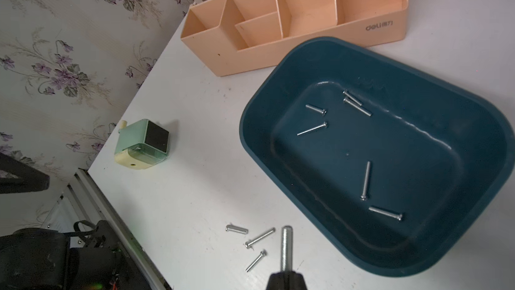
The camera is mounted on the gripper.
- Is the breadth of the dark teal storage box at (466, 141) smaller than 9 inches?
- yep
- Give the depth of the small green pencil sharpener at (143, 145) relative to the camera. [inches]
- 14.5 inches
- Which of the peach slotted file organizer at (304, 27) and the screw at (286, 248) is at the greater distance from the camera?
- the peach slotted file organizer
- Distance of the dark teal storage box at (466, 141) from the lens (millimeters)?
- 205 millimeters
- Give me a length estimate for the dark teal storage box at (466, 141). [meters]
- 0.249 meters
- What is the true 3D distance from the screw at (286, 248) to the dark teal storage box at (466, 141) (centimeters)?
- 21.5 centimeters
